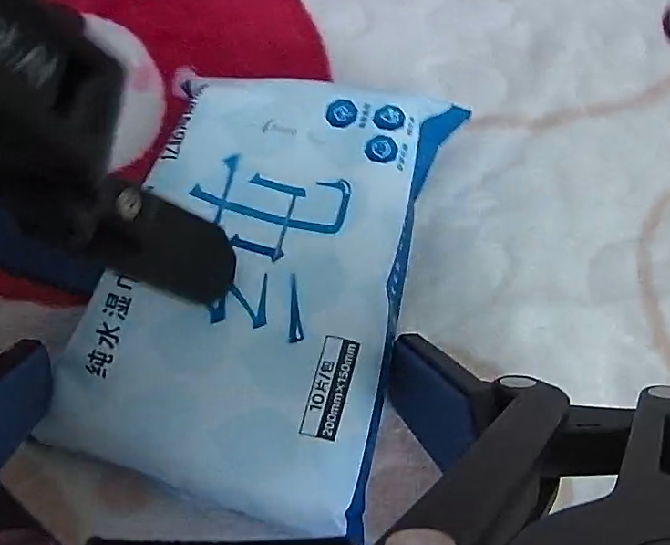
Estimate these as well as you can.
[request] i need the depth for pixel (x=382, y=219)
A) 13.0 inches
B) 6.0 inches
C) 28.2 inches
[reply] B) 6.0 inches
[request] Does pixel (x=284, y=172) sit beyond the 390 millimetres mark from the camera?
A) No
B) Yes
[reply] A) No
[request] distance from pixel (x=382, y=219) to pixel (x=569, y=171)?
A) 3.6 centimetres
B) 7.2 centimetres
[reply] B) 7.2 centimetres
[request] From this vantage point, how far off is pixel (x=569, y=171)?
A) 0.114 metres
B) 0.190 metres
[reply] B) 0.190 metres
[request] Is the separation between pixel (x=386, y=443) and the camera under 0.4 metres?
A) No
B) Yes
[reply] B) Yes
